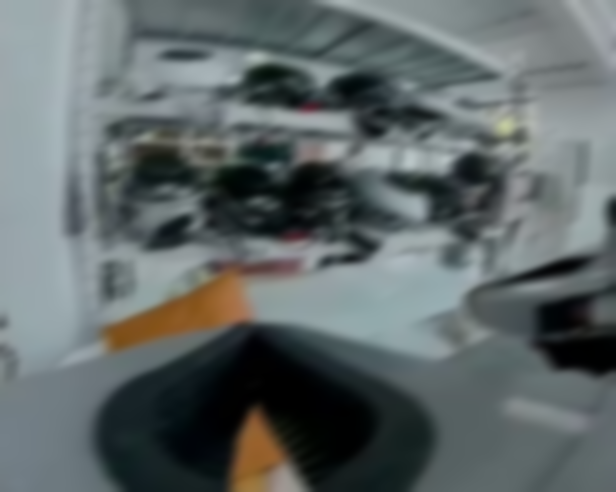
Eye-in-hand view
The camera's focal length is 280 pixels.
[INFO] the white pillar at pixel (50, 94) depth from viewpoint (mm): 398
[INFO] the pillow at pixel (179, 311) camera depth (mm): 643
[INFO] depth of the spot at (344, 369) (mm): 83
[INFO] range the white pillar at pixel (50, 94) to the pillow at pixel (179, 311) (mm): 617
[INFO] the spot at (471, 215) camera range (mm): 1296
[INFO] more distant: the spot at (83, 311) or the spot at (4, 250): spot at (83, 311)
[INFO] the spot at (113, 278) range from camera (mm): 1210
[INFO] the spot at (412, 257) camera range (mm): 2008
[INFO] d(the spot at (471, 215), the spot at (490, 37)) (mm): 2547
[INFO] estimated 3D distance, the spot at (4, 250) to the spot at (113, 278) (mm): 799
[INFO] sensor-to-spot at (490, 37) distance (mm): 2302
